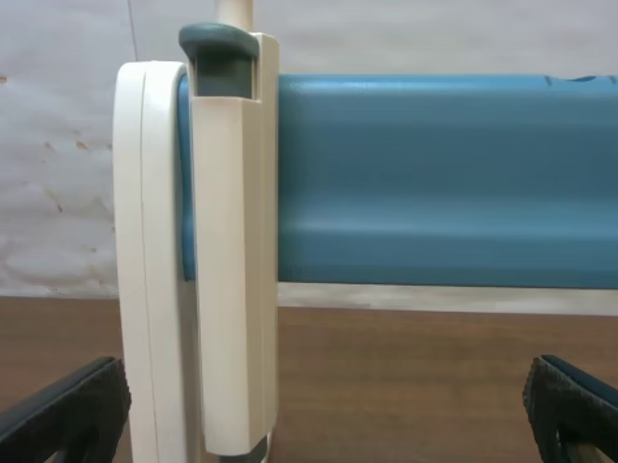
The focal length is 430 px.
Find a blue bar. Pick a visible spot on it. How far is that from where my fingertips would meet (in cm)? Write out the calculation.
Where the fingertips would meet: at (327, 361), depth ~ 9.9 cm
Blue bar: at (468, 180), depth ~ 14.4 cm
Ahead = object depth - fingertip depth = 14.4 - 9.9 = 4.5 cm
Right of the fingertips ~ 4.8 cm
Down from the fingertips ~ -4.7 cm
Total distance = sqrt(ahead**2 + right**2 + down**2) = sqrt(4.5**2 + 4.8**2 + (-4.7)**2) = 8.1 cm
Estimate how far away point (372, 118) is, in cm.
14.2
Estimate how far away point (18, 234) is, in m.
0.491
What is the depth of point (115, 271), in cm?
50.2
